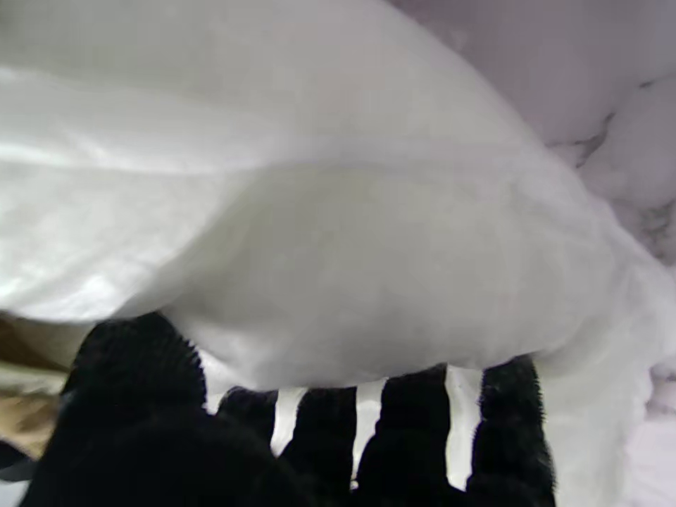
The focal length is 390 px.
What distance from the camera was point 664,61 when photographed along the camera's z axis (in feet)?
0.349

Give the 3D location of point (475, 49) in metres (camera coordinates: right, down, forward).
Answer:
(0.040, -0.060, 0.119)

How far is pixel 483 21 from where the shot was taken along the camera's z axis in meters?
0.113

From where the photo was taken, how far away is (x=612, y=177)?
0.134 meters

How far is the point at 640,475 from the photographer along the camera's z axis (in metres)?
0.303

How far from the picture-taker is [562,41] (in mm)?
110

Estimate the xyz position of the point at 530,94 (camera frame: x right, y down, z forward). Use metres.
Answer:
(0.058, -0.048, 0.123)

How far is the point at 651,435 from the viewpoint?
0.252 meters

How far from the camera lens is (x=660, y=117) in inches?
4.58

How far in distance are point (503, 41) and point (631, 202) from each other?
2.85 inches

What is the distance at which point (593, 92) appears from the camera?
11.7cm

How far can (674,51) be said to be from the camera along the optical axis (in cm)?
10.4

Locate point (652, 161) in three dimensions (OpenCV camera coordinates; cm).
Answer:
(9.6, -2.8, 12.6)
